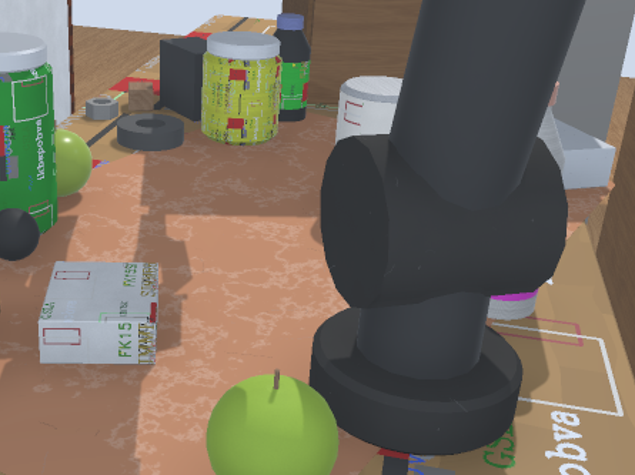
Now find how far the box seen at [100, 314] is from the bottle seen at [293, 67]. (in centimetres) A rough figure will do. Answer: Straight line: 55 cm.
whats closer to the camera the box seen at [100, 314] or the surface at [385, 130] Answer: Should be the box seen at [100, 314].
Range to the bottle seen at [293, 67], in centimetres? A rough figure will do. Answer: I'd estimate 103 cm.
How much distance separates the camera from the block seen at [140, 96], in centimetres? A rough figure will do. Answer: Roughly 104 cm.
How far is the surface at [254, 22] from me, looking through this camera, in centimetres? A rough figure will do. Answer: Somewhere near 159 cm.
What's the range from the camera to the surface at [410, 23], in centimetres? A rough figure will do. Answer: 110 cm, roughly.
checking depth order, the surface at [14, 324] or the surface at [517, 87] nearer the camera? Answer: the surface at [517, 87]
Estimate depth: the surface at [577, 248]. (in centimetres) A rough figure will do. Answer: Around 78 cm.
